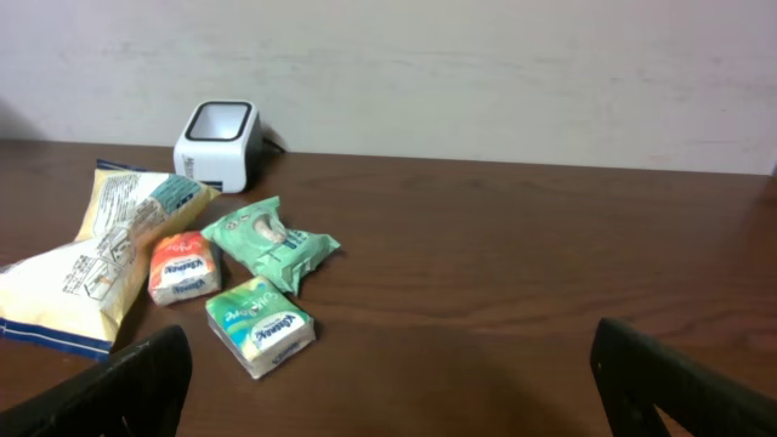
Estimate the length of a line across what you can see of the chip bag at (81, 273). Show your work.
Real size ≈ 18.5 cm
Edges: (34, 342), (150, 173)
Size in pixels = √((150 - 34)² + (342 - 173)²) = 205 px
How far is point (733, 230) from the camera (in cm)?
44.2
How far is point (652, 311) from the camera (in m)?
0.33
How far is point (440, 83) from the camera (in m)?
0.56
